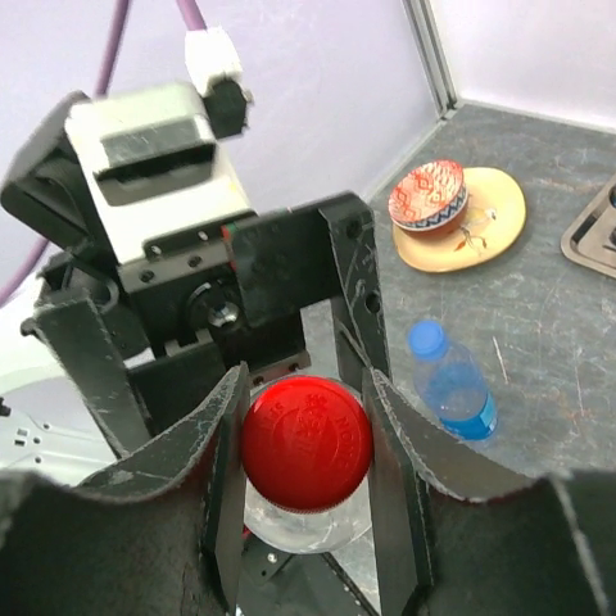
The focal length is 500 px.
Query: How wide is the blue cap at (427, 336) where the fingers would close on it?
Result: 0.033 meters.
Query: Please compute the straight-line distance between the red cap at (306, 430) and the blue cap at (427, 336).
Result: 0.328 meters.
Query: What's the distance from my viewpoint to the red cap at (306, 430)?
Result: 0.115 meters.
